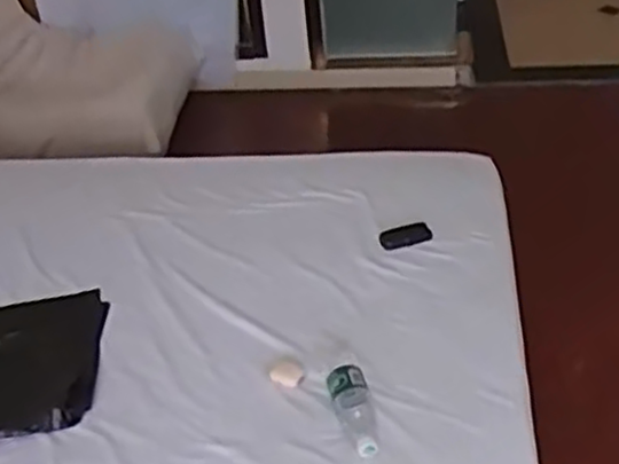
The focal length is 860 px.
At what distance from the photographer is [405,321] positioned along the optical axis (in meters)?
1.695

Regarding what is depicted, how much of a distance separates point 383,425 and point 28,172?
141.5cm

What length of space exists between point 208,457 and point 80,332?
0.459m

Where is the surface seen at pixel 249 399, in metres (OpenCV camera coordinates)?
(-0.102, 0.294, 1.519)

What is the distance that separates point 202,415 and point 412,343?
0.418 m

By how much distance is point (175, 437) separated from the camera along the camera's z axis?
1.471 m

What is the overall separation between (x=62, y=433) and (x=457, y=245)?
33.90 inches

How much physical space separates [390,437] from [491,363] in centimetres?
25.9

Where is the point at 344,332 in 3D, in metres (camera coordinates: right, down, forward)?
(0.071, 0.199, 1.691)

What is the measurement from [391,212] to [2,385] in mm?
861

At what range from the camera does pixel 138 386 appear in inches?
62.30

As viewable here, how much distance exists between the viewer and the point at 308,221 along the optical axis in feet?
6.426

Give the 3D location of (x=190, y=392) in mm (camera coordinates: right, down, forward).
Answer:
(-207, 286, 1548)

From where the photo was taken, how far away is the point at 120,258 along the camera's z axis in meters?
2.029

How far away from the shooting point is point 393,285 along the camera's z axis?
1771mm

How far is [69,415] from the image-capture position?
153.7 cm

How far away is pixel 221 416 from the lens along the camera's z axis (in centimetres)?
149.4

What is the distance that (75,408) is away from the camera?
154.6cm
